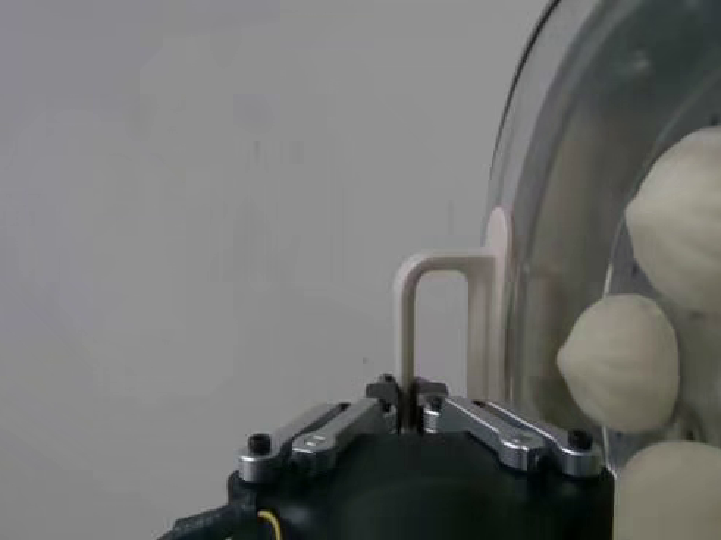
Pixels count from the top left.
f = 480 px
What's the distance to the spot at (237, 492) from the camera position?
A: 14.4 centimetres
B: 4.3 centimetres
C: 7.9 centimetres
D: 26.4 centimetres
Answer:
A
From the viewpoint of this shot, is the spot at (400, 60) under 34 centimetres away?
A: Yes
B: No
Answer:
B
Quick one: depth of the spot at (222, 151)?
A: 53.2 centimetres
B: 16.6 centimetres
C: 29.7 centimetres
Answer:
A
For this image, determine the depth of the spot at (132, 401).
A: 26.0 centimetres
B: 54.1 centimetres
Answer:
B
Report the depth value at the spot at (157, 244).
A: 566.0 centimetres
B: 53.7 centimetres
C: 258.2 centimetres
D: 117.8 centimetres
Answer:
B
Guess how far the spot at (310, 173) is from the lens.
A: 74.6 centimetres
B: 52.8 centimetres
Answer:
B
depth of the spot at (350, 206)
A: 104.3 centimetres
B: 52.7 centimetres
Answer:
B
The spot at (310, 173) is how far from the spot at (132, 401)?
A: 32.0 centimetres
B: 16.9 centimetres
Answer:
A
